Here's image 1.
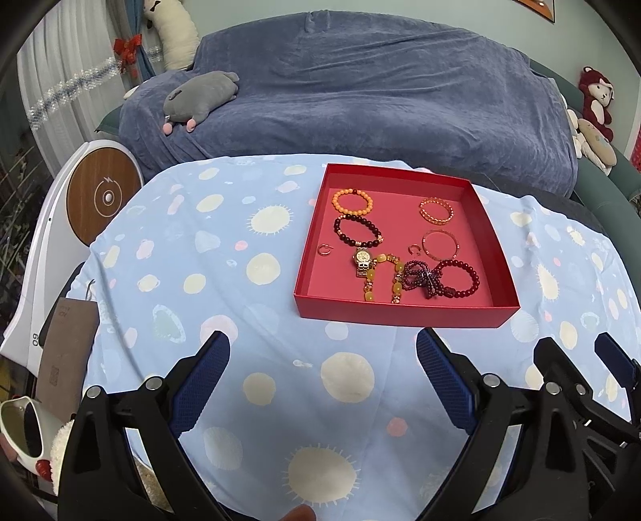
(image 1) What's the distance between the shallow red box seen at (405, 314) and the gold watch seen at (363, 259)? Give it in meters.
0.091 m or so.
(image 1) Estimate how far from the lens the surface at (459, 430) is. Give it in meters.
About 0.169 m from the camera.
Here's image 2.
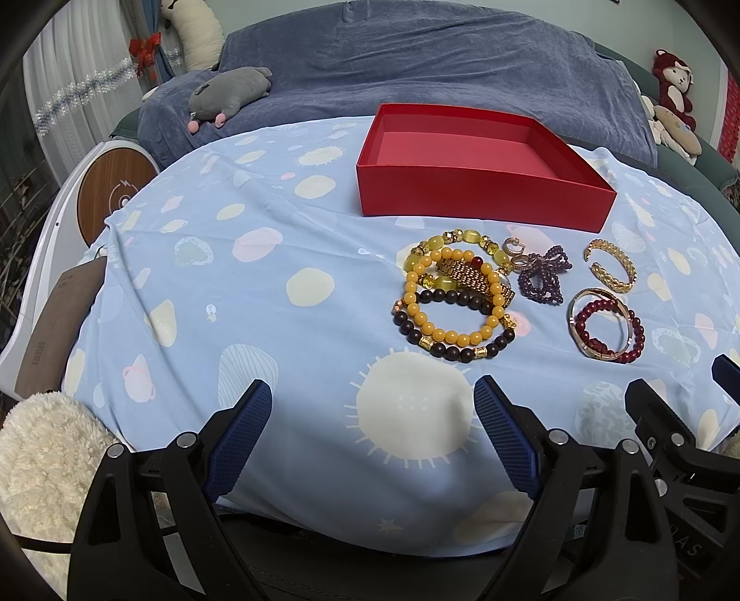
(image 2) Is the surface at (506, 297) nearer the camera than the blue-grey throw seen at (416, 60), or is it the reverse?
Going with the surface at (506, 297).
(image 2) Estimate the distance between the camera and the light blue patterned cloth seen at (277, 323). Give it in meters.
0.173 m, roughly.
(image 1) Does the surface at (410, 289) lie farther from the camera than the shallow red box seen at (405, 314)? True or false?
True.
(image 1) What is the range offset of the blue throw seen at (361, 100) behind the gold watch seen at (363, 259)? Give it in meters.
About 0.573 m.
